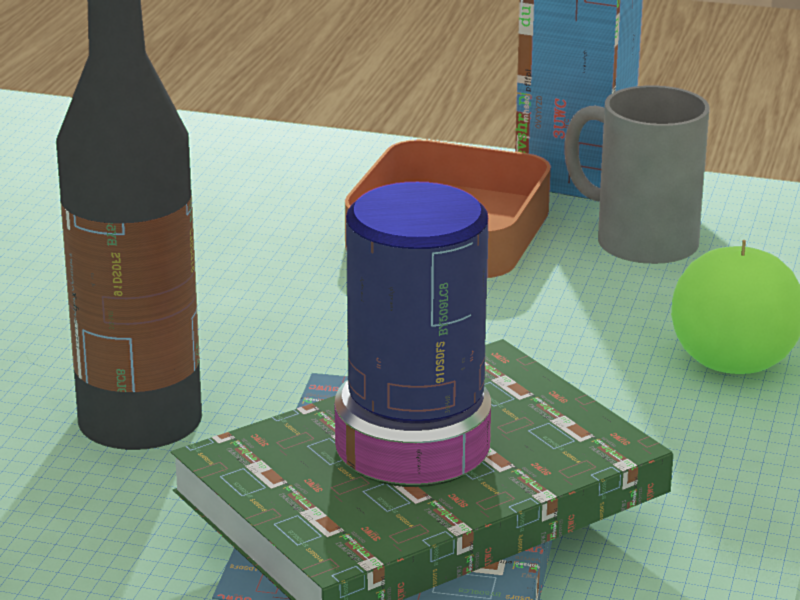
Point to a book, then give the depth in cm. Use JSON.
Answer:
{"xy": [428, 530], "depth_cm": 110.1}

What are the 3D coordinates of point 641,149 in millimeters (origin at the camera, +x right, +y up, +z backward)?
(165, 103, -1454)

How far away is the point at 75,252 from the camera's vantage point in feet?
4.015

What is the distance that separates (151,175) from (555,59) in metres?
0.445

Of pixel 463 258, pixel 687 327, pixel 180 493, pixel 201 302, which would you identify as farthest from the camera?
pixel 201 302

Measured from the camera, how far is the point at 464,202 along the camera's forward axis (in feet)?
3.649

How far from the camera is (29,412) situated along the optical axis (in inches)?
51.59

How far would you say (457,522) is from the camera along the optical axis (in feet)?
3.633

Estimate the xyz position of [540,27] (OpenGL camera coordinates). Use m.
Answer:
(0.101, 0.197, -1.539)

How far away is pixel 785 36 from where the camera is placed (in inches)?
142.35

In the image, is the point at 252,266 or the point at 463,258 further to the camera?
the point at 252,266

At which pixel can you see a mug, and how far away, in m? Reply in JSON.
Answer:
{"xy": [646, 171], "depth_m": 1.460}

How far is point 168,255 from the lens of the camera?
1.223 metres

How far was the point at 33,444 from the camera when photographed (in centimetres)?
127.7

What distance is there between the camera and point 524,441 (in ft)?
3.867

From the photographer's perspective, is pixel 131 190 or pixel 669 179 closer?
pixel 131 190

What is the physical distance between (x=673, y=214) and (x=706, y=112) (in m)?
0.074

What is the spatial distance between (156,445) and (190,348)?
0.062 meters

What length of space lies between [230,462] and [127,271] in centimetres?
13.5
